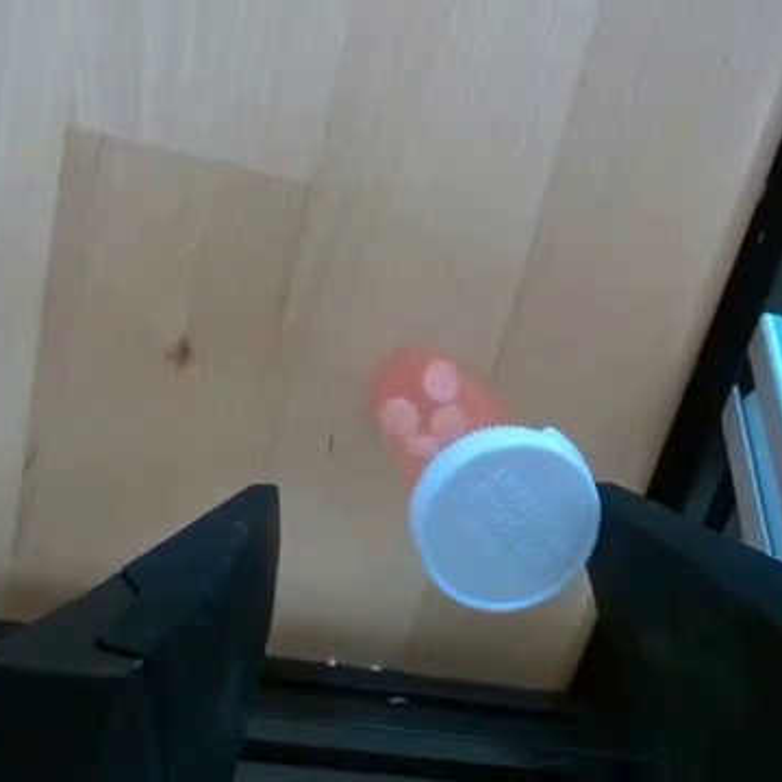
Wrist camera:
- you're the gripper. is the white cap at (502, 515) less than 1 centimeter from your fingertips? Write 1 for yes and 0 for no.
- 0
